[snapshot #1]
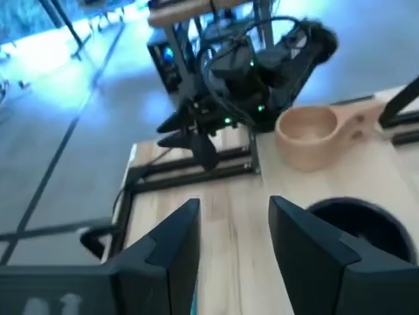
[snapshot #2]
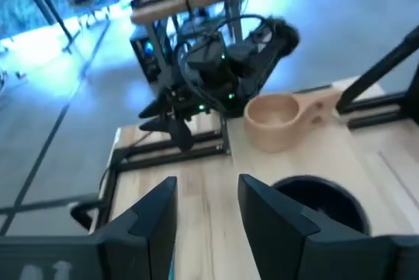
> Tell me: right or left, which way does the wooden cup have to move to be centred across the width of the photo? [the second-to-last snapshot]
Left
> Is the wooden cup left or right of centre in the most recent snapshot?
Right
